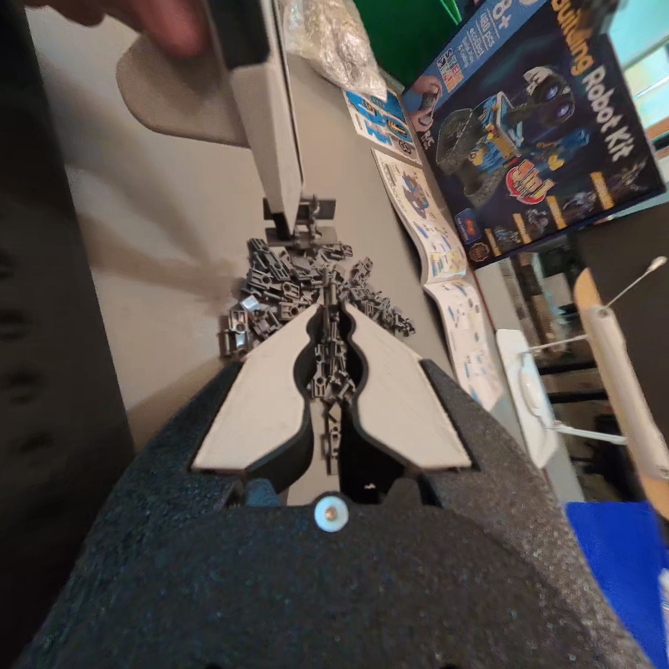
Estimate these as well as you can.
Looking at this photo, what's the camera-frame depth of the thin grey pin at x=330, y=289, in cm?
14.8
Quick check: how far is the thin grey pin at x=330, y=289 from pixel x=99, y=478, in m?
0.121
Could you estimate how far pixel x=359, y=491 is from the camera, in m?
0.189
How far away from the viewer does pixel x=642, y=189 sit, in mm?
326
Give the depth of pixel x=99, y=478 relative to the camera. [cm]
10.0
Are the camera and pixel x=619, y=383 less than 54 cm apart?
Yes.
